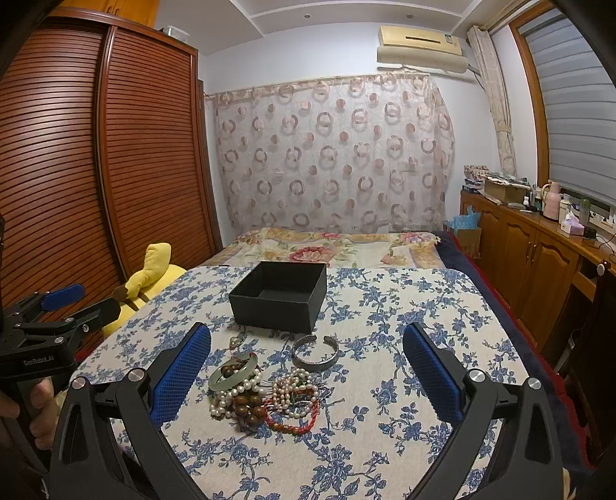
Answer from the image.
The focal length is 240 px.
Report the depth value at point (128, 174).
Relative to the camera, point (128, 174) sits at a depth of 763mm.
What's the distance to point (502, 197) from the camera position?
The depth of point (502, 197) is 1232mm.
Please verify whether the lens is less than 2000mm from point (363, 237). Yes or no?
yes
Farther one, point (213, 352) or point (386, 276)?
Between point (213, 352) and point (386, 276), the one lying at greater depth is point (386, 276).
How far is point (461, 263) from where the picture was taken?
The distance between the camera and point (461, 263) comes out to 1031mm.
